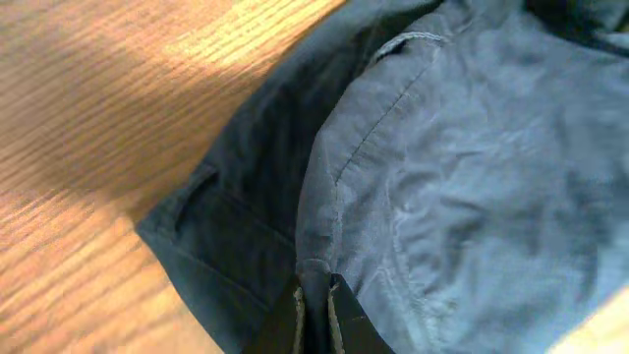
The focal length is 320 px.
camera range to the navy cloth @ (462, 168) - 22.7 cm
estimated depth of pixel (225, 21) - 20.9 cm
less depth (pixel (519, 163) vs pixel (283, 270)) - pixel (283, 270)
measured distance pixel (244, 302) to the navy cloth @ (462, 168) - 17.3 cm
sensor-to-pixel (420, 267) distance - 21.4 cm
